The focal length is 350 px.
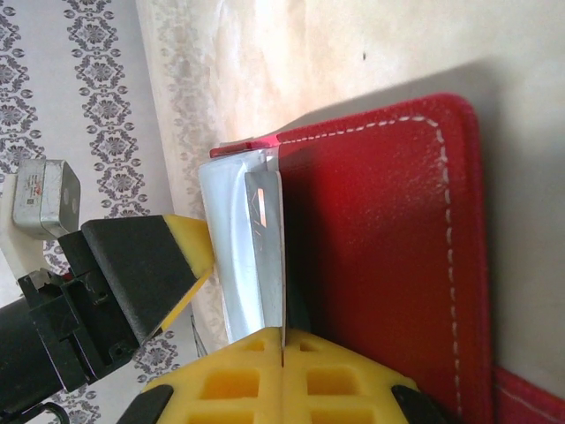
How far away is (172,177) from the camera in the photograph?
1.549ft

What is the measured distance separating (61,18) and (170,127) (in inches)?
13.44

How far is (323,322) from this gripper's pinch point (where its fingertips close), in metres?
0.012

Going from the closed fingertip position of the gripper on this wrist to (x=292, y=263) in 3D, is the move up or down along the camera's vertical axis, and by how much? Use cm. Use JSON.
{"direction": "up", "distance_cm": 2.1}

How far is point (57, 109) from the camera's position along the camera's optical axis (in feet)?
1.746

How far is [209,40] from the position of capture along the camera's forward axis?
0.170 m

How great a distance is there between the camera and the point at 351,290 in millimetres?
81

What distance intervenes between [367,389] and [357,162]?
43 millimetres

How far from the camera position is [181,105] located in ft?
0.941

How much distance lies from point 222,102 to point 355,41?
0.364 feet

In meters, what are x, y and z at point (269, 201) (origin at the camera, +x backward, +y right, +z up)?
(-0.109, -0.004, 0.004)

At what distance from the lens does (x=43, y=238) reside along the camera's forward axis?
0.199m

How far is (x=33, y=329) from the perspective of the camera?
0.163 meters

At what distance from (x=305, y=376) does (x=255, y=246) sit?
67 millimetres

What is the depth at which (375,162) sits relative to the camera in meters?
0.066

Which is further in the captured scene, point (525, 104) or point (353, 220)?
point (353, 220)

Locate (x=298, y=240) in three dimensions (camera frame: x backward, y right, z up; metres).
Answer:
(-0.101, 0.005, -0.007)

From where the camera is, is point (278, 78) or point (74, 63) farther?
point (74, 63)

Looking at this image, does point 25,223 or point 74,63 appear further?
point 74,63

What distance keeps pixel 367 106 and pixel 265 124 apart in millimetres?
59

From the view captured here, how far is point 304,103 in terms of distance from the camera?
0.306 feet

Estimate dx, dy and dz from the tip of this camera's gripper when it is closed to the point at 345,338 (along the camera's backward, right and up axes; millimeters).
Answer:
(7, 15, 5)

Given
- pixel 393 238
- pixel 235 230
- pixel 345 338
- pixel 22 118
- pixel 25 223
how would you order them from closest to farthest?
pixel 393 238 < pixel 345 338 < pixel 235 230 < pixel 25 223 < pixel 22 118

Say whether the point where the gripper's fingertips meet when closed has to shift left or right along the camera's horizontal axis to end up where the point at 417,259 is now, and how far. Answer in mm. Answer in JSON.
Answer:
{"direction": "right", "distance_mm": 23}

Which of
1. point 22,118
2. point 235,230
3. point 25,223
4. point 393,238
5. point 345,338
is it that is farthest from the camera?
point 22,118

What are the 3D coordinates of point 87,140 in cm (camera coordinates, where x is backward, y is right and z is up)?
(-54.8, -31.0, 12.0)

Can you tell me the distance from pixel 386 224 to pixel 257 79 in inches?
3.10
